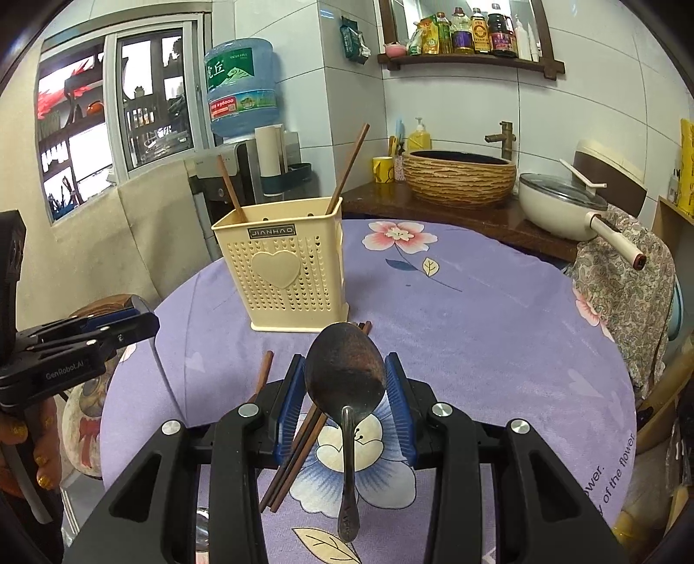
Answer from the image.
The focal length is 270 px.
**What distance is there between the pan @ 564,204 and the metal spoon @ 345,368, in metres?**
approx. 0.652 m

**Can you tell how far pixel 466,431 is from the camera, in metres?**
approx. 0.066 m

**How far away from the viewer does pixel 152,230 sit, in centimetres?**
approx. 81.1 cm

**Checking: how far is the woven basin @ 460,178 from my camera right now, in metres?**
approx. 0.618 m

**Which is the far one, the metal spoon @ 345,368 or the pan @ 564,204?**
the pan

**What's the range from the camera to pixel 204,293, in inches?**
approx. 17.2 in

